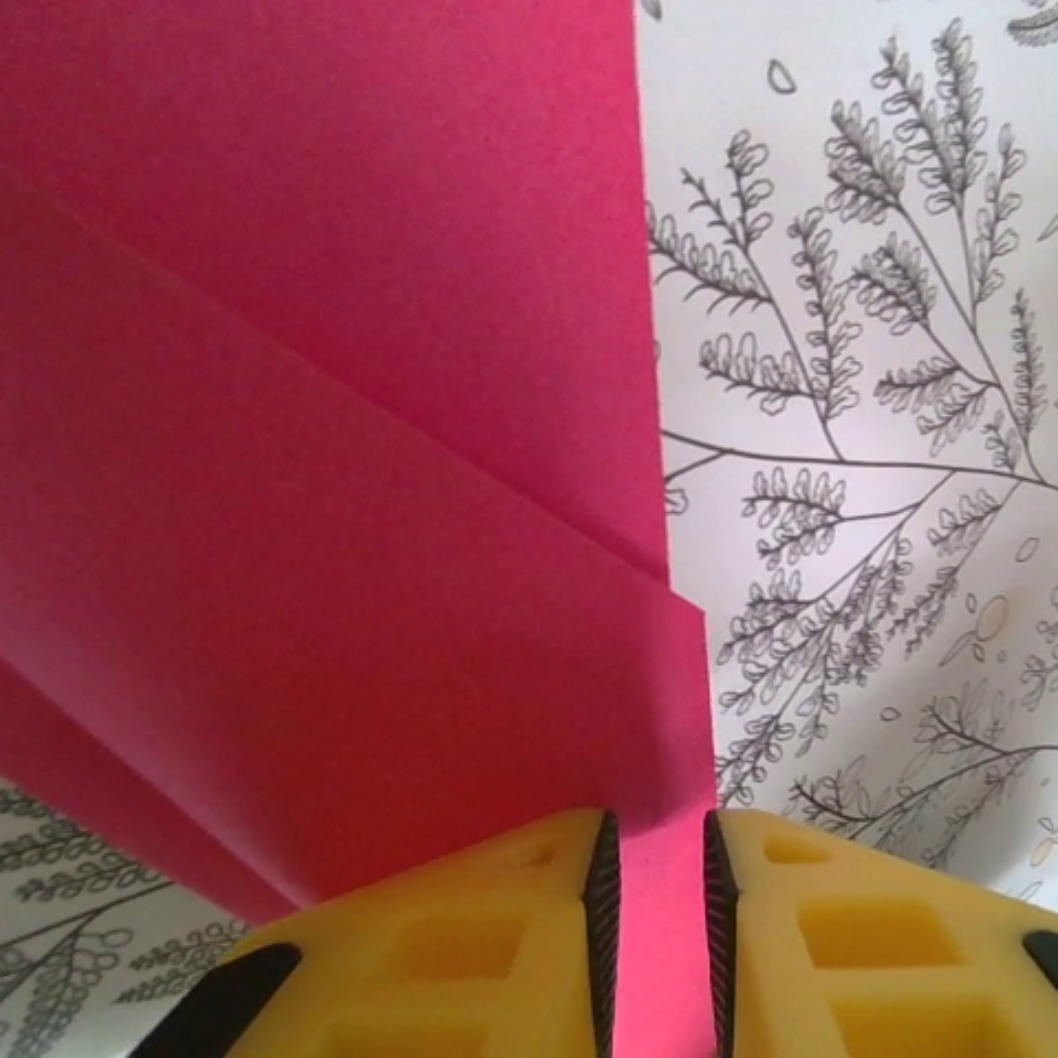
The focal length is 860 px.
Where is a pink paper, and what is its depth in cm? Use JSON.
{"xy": [362, 660], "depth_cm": 7.2}
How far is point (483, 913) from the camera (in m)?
0.07
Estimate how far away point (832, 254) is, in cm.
10.1
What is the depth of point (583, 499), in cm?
8.3
